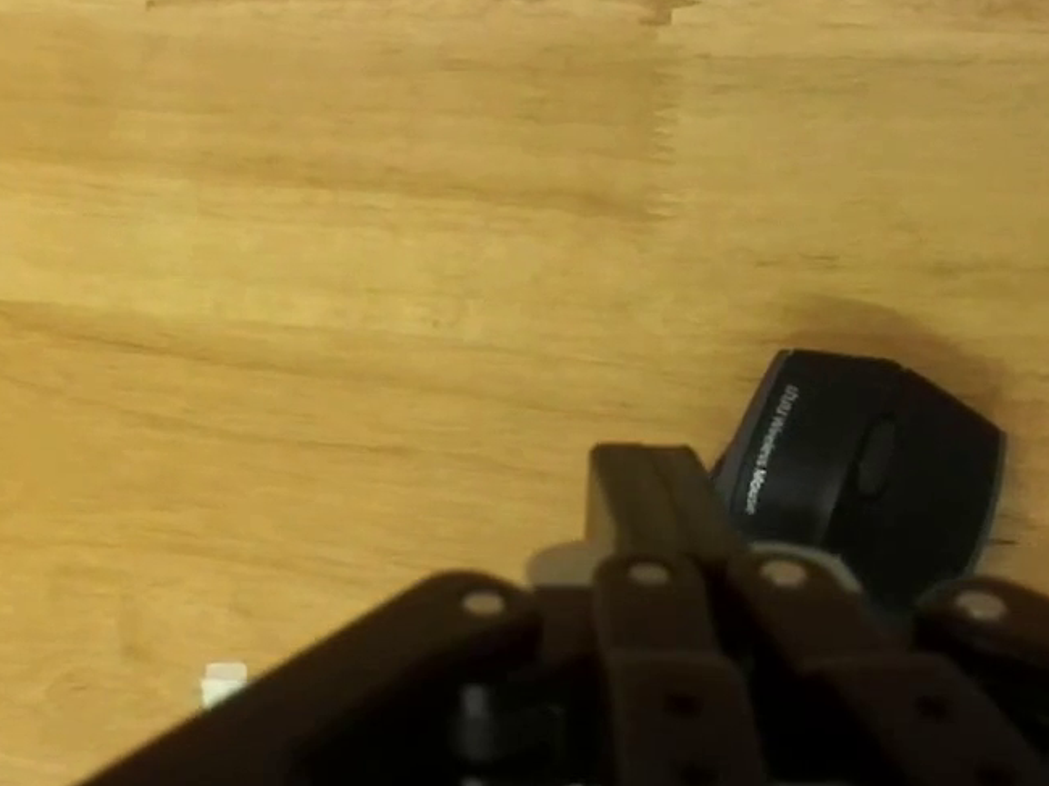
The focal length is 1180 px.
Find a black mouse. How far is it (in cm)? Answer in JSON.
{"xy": [859, 468], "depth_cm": 25.5}
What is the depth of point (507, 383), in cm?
30.2
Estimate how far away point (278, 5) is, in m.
0.29
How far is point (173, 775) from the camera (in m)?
0.09
